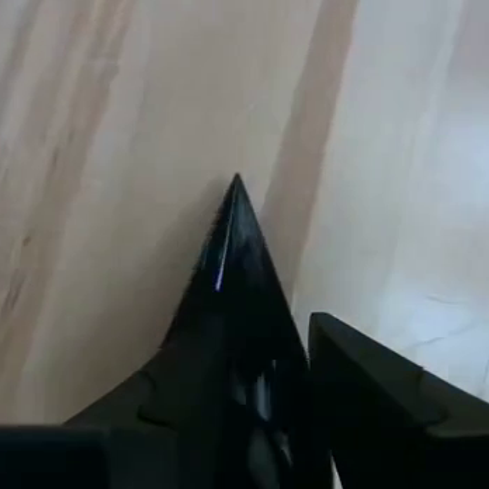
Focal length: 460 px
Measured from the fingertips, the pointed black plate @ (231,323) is 1.3 cm away.
